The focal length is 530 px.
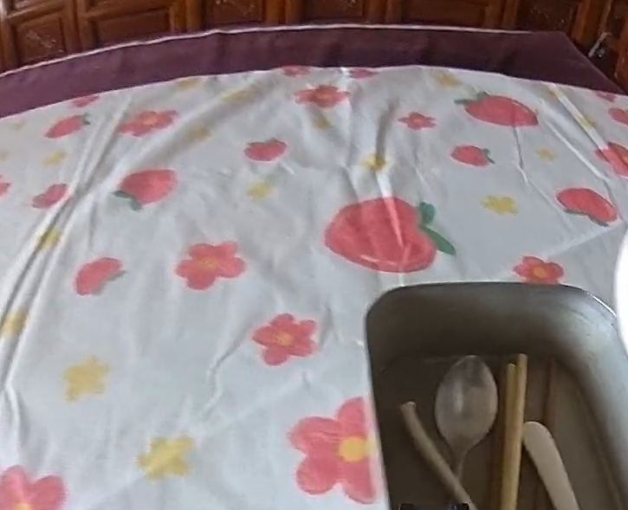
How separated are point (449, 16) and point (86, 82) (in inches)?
30.41

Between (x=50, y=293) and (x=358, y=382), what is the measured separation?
21.6 centimetres

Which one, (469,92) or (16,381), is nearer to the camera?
(16,381)

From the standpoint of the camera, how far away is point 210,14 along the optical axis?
3.689ft

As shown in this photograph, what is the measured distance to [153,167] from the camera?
1.427 feet

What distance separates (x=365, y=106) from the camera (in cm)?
50.3

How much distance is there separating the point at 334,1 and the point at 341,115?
0.768m

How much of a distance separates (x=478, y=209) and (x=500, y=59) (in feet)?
2.323

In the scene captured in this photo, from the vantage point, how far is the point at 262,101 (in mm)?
519

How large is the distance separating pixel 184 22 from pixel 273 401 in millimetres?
1105

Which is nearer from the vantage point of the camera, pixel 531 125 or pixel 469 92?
pixel 531 125

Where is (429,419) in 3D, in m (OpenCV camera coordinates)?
(0.055, 0.079, 0.242)

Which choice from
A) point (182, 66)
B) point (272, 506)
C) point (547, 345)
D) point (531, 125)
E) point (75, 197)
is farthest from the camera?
point (182, 66)

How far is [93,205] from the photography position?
1.312ft

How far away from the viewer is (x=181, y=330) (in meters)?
0.296

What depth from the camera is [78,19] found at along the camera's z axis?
3.620 feet

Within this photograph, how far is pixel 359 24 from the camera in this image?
42.54 inches

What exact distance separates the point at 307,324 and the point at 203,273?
0.262ft

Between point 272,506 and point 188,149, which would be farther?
point 188,149

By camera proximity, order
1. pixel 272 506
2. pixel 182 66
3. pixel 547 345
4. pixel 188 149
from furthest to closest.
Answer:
pixel 182 66, pixel 188 149, pixel 547 345, pixel 272 506

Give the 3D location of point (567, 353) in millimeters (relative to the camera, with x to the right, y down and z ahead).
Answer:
(133, 49, 255)

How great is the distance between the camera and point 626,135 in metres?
0.496

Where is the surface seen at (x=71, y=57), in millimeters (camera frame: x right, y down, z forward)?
(-566, -475, 1078)
